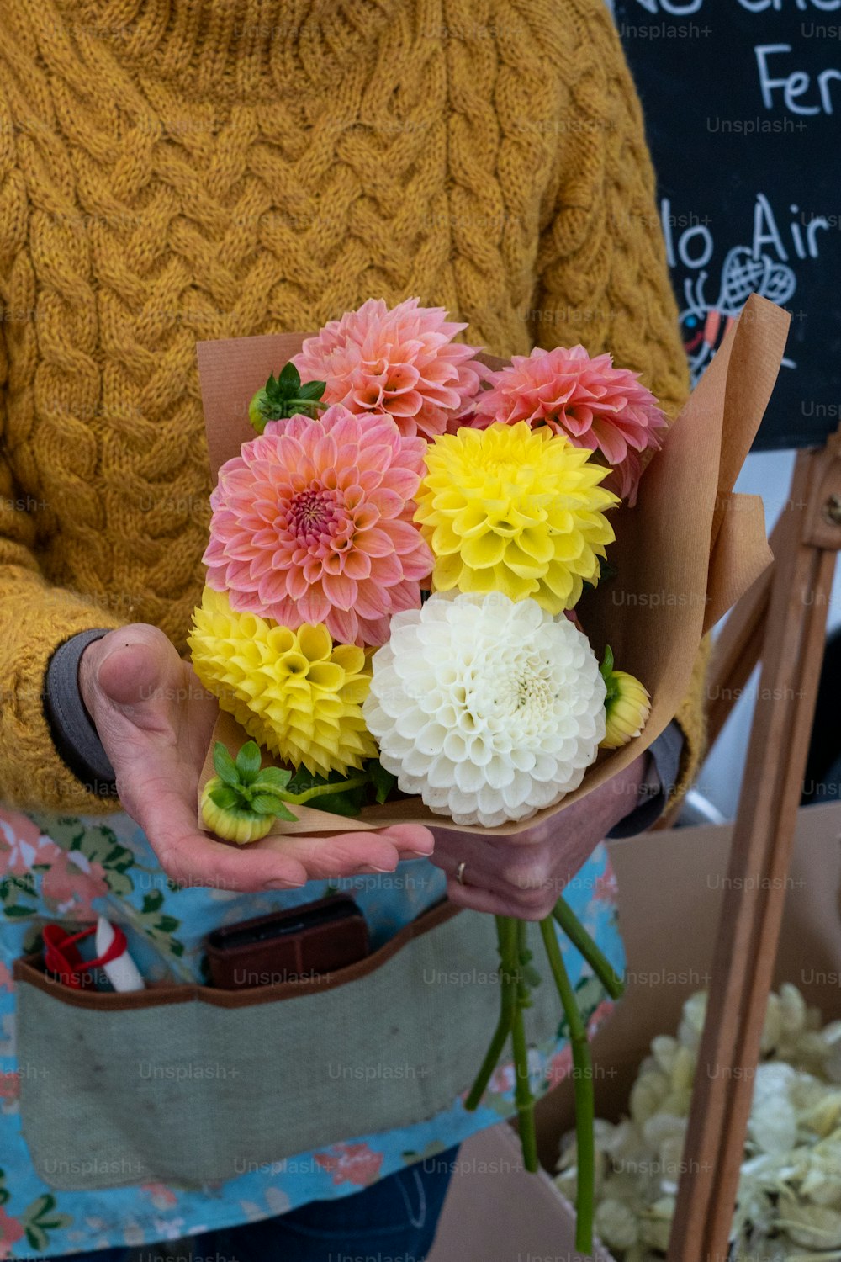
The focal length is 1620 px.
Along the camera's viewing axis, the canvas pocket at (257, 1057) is 90.6 cm out.
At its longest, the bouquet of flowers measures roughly 38.4 cm.
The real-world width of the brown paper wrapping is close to 23.2 cm.
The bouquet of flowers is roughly 22.8 cm across.
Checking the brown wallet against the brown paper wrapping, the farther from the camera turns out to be the brown wallet.
